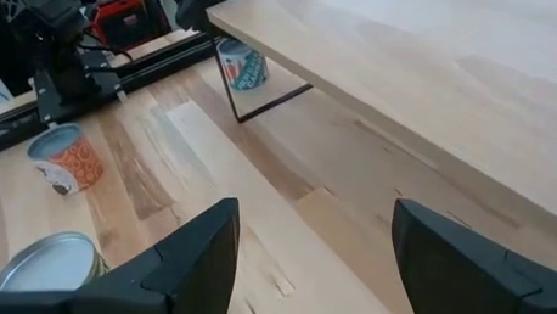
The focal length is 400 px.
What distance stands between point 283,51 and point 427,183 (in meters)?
0.185

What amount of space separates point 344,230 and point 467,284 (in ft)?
0.923

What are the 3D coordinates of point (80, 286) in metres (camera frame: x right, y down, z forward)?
(-0.118, 0.077, 0.237)

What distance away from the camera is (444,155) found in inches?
7.36

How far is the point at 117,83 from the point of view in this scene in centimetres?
62.0

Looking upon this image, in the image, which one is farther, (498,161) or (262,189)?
(262,189)

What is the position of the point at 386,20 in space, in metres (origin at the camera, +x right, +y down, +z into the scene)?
(0.085, -0.107, 0.306)

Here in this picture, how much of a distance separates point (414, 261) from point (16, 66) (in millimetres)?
1067

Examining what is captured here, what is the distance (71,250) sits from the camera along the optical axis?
0.261 meters

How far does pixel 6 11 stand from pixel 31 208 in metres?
0.256

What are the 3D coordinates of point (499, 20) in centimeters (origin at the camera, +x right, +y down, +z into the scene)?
(15.4, -9.5, 27.0)

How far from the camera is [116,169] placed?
48.6cm

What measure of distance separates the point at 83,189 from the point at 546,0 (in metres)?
0.489

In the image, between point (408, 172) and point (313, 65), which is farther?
point (408, 172)

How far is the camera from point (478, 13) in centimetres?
28.3

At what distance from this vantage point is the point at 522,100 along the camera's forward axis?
0.659ft

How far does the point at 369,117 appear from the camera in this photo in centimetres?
23.2

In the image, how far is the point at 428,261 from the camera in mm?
84

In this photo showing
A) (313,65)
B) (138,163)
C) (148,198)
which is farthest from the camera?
(138,163)

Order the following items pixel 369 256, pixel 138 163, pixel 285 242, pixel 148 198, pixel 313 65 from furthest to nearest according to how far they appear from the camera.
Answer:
pixel 138 163, pixel 148 198, pixel 285 242, pixel 369 256, pixel 313 65

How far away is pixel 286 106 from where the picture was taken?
517 millimetres

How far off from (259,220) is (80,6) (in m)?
0.409

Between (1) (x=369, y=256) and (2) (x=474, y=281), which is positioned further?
(1) (x=369, y=256)
